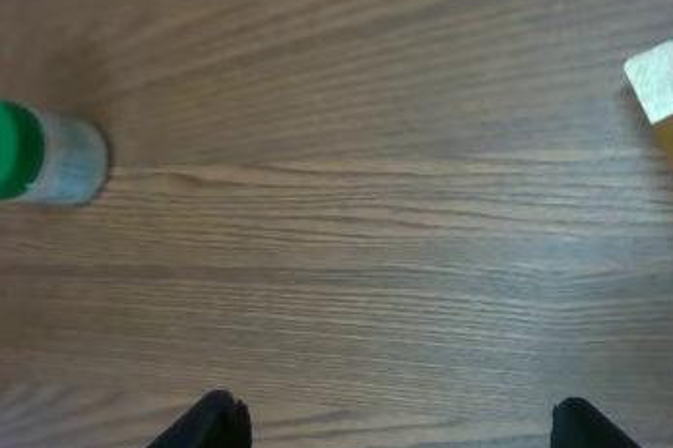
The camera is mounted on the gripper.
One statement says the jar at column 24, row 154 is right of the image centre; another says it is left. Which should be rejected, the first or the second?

The first.

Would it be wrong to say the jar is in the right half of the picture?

Yes.

